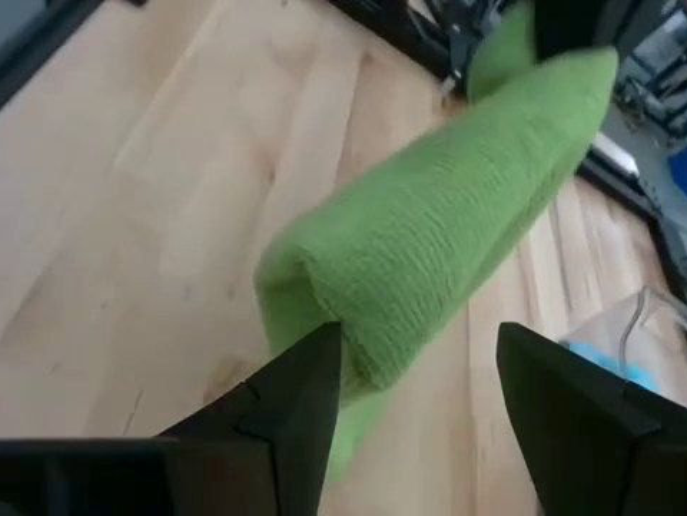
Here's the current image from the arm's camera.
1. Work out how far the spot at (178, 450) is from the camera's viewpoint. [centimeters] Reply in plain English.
Depth: 3.7cm.
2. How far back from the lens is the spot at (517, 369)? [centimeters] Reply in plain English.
It's 9.2cm away.
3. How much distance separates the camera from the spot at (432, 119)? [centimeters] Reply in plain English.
Close to 50.0cm.
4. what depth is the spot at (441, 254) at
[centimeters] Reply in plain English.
Estimated at 10.4cm.
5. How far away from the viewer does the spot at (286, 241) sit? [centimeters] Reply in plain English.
10.7cm, roughly.
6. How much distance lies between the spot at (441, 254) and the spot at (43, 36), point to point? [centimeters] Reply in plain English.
The distance is about 31.4cm.
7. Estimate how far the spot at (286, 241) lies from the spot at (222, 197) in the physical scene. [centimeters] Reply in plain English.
That's roughly 21.5cm.
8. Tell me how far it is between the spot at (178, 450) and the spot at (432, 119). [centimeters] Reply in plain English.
I'd say 50.4cm.
